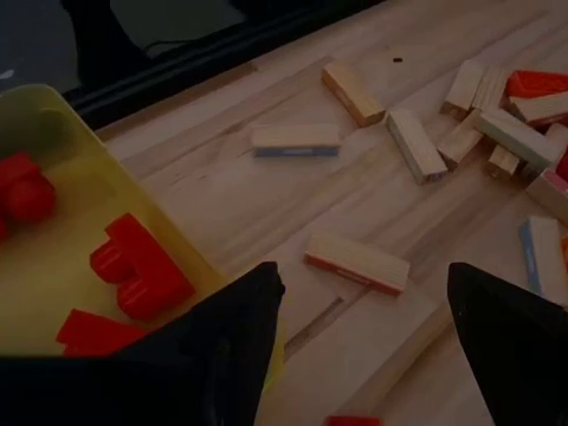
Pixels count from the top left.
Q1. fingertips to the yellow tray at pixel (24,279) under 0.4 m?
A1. yes

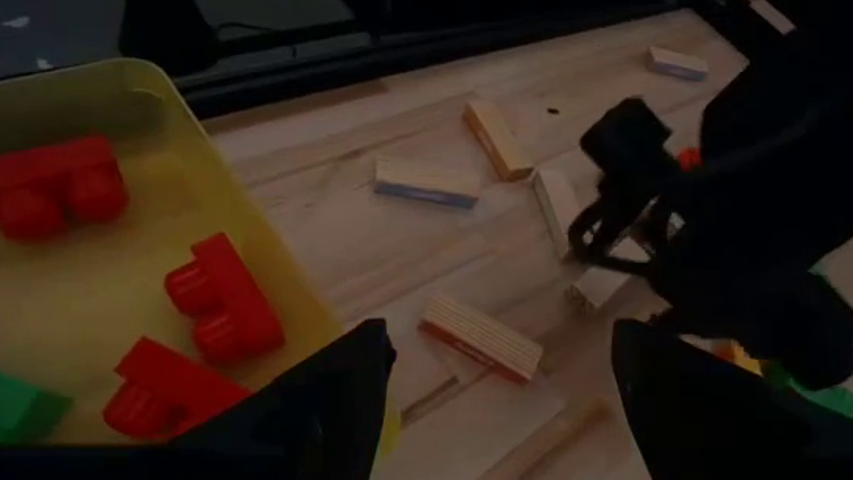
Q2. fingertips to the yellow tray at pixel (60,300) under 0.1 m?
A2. no

